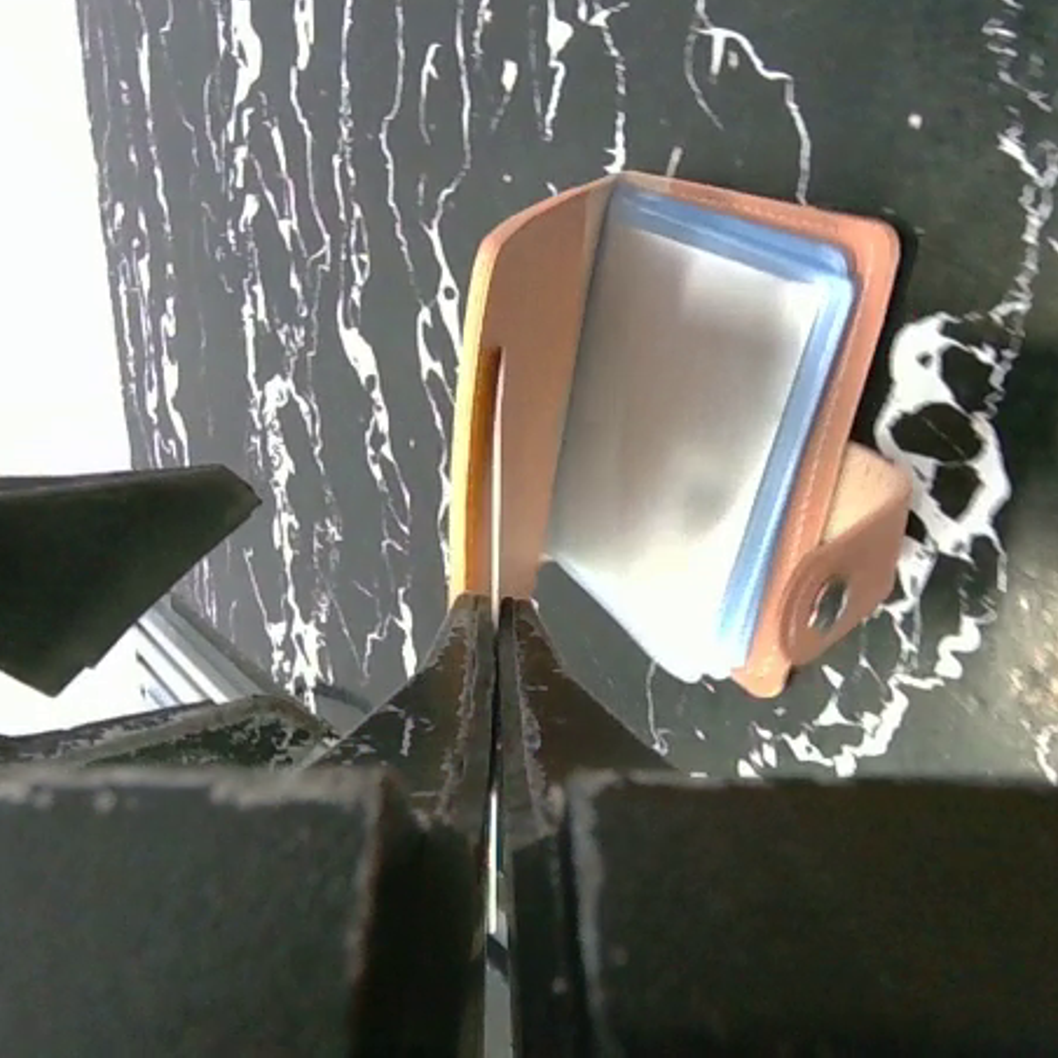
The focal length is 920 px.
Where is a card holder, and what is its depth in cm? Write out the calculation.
Pixel: (862, 525)
Edge pixels: (460, 390), (900, 470)
Size in the image = sqrt((900 - 460)**2 + (470 - 390)**2) = 447 px
Actual size ~ 8.2 cm
Depth = focal length * actual size / size in the image = 920 * 8.2 / 447 = 16.9 cm
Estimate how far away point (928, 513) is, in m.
0.172
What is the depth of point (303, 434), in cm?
38.4
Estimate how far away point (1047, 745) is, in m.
0.162
